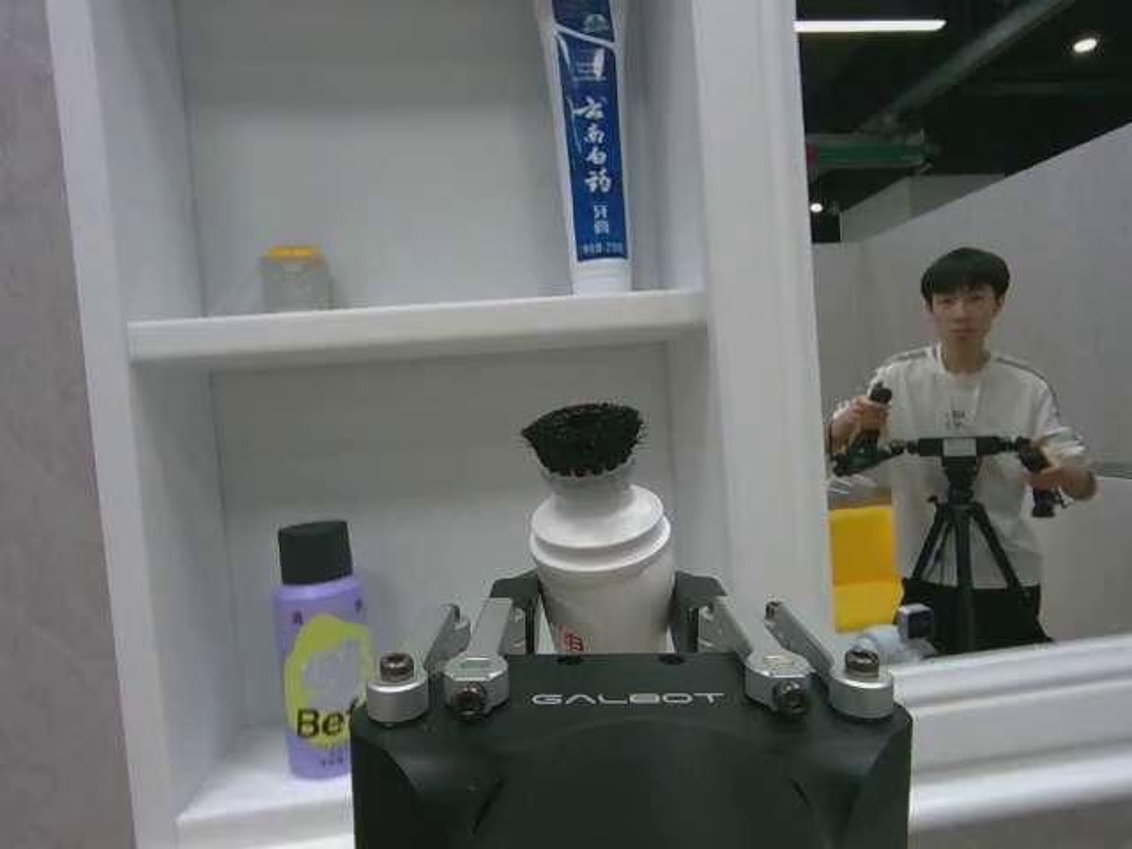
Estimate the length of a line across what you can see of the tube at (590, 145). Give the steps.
Real span: about 3.3 cm
Opposite edges: (561, 147), (623, 144)
Span in pixels = sqrt((623 - 561)^2 + (147 - 144)^2) = 62 px
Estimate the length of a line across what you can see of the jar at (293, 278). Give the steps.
Real span: about 3.8 cm
Opposite edges: (261, 281), (332, 275)
Span in pixels = sqrt((332 - 261)^2 + (281 - 275)^2) = 71 px
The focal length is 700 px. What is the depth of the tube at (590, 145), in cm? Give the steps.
Distance from the camera = focal length * real span / span in pixels = 700 * 3.3 / 62 = 37.3 cm
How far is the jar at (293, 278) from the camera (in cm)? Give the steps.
Distance from the camera = focal length * real span / span in pixels = 700 * 3.8 / 71 = 37.5 cm
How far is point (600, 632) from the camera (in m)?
0.197
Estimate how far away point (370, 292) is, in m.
0.399
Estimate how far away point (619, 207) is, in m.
0.368
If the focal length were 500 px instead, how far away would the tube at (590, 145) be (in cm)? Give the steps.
Distance from the camera = focal length * real span / span in pixels = 500 * 3.3 / 62 = 26.6 cm
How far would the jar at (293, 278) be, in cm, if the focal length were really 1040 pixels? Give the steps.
Distance from the camera = focal length * real span / span in pixels = 1040 * 3.8 / 71 = 55.7 cm
